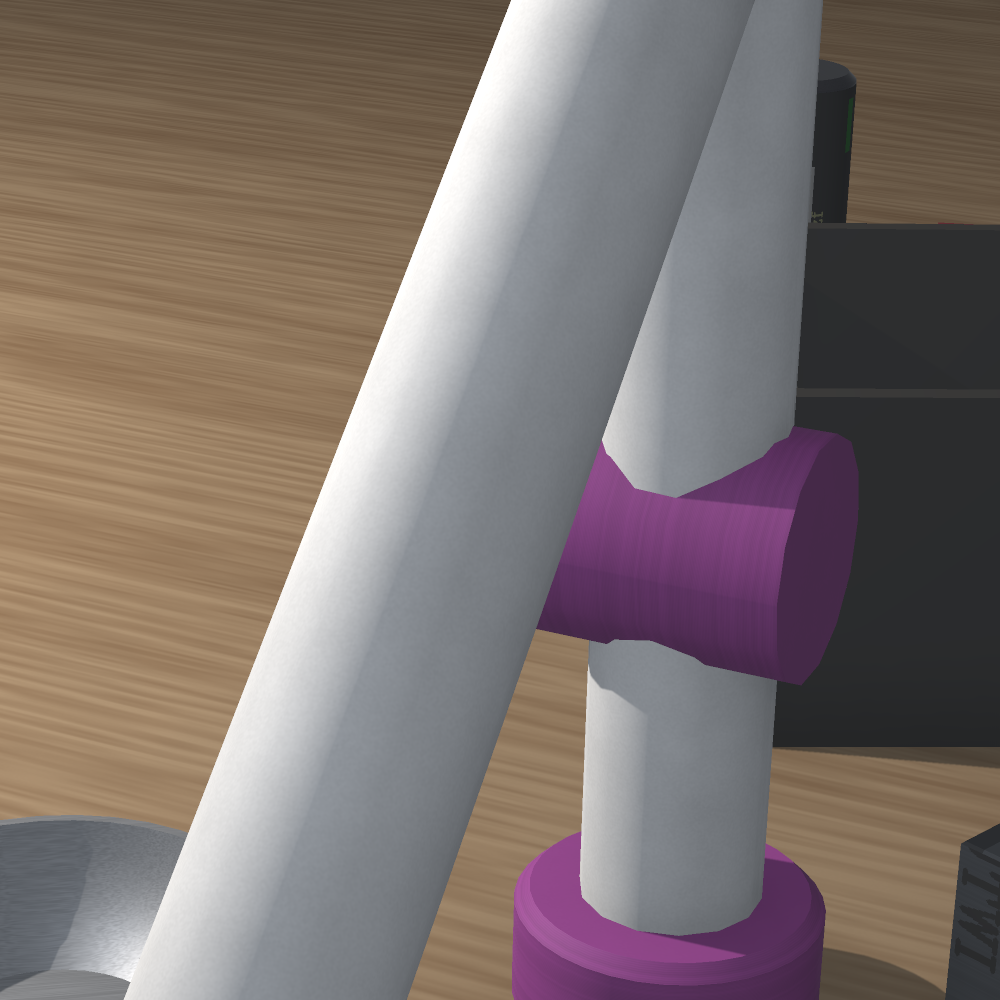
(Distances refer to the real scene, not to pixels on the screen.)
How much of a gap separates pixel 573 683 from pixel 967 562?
0.471 ft

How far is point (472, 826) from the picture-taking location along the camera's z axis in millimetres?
770

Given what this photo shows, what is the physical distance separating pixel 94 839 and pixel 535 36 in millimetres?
286

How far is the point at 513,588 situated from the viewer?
476 mm

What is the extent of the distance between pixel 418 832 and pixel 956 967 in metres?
0.26

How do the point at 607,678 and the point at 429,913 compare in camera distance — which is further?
the point at 607,678

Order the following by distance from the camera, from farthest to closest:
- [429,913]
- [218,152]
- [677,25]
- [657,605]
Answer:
[218,152] > [657,605] > [677,25] > [429,913]

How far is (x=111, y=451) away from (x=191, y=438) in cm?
3.6

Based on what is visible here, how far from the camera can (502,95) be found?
0.51 m

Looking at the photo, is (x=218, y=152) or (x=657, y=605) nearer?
(x=657, y=605)

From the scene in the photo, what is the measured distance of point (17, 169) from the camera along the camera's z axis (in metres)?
1.49

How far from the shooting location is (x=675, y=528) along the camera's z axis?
0.60m

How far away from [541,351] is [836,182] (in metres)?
0.76

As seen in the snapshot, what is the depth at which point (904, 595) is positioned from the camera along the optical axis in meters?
0.81

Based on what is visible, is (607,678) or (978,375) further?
(978,375)

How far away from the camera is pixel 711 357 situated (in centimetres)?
59.1

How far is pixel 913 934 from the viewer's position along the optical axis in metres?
0.72

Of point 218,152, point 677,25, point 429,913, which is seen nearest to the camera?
point 429,913

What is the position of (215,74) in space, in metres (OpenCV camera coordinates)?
(-0.195, -0.291, 1.740)

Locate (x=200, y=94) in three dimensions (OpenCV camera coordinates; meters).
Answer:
(-0.198, -0.268, 1.682)

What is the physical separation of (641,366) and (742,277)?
0.03 meters

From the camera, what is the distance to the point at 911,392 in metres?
0.79

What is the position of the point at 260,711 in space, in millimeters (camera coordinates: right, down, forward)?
(-44, 39, 465)
